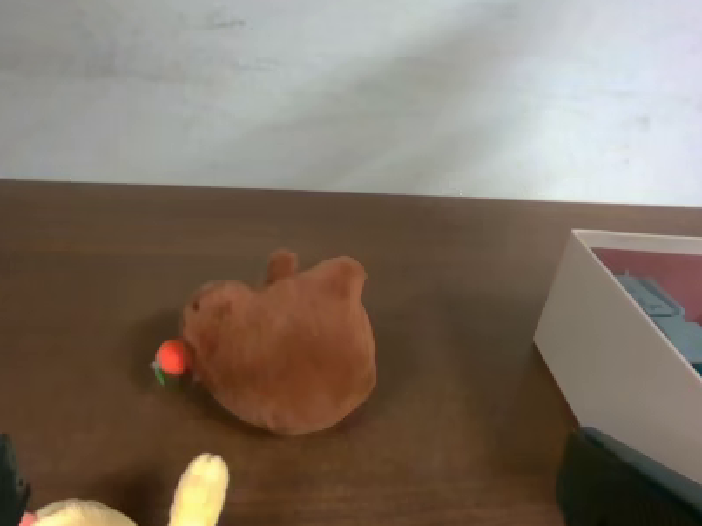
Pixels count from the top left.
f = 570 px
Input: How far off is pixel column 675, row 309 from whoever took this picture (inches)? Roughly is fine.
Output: about 14 inches
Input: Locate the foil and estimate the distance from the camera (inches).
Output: not in view
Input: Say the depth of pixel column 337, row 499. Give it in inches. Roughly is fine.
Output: about 11 inches
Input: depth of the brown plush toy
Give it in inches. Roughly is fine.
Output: about 12 inches
